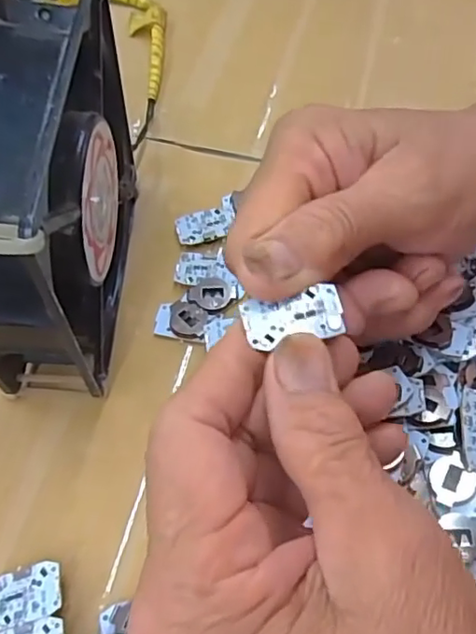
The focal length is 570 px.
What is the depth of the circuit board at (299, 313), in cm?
17.0
